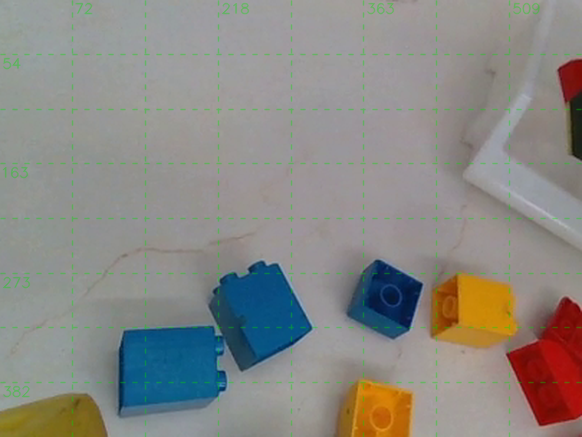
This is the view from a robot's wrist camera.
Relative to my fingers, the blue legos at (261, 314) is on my left.
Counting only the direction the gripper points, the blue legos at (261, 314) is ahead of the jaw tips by 0.150 metres.
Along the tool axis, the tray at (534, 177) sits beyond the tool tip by 0.283 metres.
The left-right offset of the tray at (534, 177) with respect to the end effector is 0.103 metres right.
